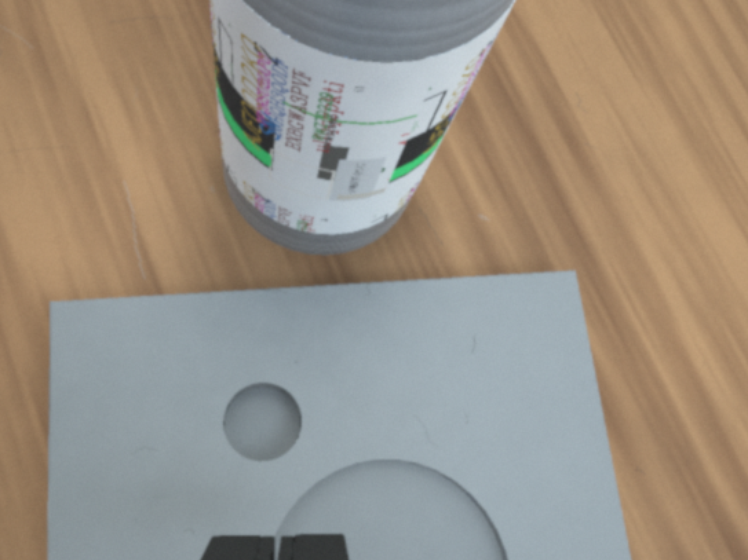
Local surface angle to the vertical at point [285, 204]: 0°
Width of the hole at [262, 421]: 0.017 metres
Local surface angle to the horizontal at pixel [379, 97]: 90°
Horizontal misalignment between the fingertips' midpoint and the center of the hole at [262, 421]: 0.030 metres
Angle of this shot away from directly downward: 20°
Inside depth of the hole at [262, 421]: 0.007 metres
